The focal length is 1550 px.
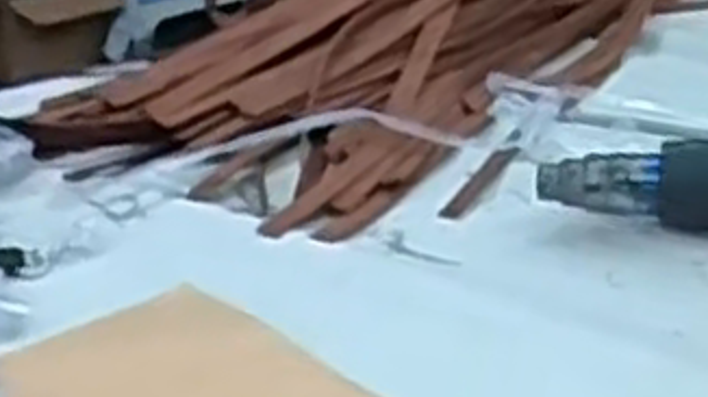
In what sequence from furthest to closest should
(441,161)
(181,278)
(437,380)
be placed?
1. (441,161)
2. (181,278)
3. (437,380)

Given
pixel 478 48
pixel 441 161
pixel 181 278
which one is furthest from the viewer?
pixel 478 48

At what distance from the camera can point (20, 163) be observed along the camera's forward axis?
100.4 centimetres

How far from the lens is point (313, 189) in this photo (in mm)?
979

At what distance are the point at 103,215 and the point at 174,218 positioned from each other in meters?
0.044

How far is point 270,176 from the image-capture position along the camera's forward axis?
0.997m

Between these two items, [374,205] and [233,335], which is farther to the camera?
[374,205]

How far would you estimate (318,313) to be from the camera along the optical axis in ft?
2.746

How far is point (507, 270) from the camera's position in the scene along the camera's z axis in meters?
0.886

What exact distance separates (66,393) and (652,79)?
1.836 feet

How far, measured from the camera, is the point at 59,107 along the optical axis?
1.143m

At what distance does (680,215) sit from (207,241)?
0.277 meters

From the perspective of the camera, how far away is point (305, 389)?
77.6 cm

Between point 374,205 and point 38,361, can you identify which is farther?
point 374,205

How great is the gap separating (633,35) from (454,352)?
504 mm

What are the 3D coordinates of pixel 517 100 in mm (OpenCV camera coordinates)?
(111, -66, 1047)

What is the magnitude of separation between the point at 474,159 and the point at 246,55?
18.9cm

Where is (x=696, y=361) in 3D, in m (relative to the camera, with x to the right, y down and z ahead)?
(0.173, 0.083, 0.782)

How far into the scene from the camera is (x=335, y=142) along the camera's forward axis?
102.4cm

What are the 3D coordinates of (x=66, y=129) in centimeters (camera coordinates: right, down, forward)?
(-19.7, -4.8, 107.6)

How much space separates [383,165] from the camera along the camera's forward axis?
1006 mm

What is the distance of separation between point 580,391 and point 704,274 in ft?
0.501
